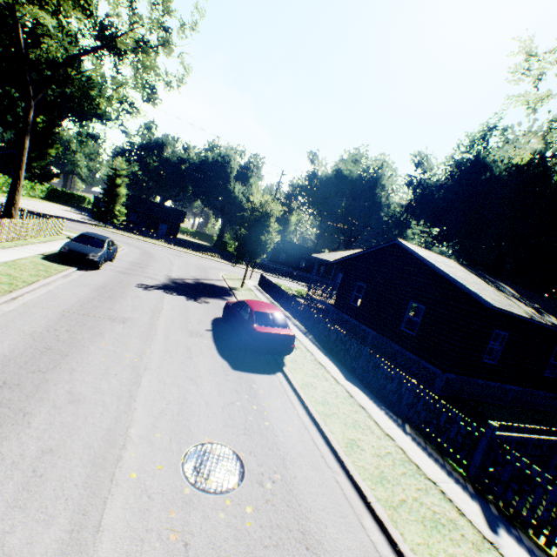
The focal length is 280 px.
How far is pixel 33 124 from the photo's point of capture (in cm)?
5031

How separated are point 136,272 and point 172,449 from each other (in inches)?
575

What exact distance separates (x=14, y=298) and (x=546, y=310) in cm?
2415

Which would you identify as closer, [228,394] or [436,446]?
[228,394]

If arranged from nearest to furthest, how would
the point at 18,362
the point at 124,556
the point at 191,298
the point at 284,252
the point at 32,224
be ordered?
the point at 124,556, the point at 18,362, the point at 191,298, the point at 32,224, the point at 284,252

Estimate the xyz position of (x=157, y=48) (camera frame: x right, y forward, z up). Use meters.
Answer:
(-9.47, 21.88, 18.08)

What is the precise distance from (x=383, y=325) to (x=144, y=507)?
1479cm

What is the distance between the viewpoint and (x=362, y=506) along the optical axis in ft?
16.9

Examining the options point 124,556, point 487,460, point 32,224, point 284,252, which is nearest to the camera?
point 124,556

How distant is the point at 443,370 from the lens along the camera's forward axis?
487 inches

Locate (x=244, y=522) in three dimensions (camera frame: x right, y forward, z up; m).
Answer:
(-0.51, 4.16, -3.65)

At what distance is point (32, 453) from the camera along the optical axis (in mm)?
4188

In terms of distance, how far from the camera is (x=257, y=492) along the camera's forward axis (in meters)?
4.74

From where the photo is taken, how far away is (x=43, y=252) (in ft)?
49.1

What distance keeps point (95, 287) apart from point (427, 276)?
52.4 ft

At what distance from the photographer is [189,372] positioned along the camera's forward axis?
785cm

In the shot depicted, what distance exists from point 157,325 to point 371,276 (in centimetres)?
1349

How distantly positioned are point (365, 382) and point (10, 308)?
12149 mm

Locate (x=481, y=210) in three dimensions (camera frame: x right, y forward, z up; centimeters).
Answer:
(2181, 2989, 733)

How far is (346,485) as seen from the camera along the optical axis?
5551 mm

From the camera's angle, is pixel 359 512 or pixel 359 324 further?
pixel 359 324

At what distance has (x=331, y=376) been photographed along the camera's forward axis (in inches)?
413
